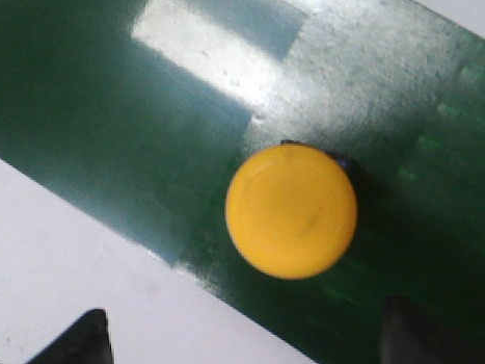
does the gripper need to shift right to line up with the yellow mushroom-head push button
Answer yes or no.
Answer: yes
In the image from the wrist camera, what shift lines the gripper up on the glossy green conveyor belt, in millimetres? Tell me briefly.
Answer: Go 93 mm to the left and 49 mm up.
Wrist camera view: which way, up or down, to aim the gripper at the yellow mushroom-head push button? Tell me briefly.
Answer: Up, toward the yellow mushroom-head push button.
Approach-axis distance from fingertips to the yellow mushroom-head push button, please. (in millimetres) Tell me briefly.
Answer: Looks like 37 mm.
How far must I push the gripper forward so the fingertips line up with the glossy green conveyor belt, in millimetres? Tell me briefly.
Answer: I'd say 146 mm.
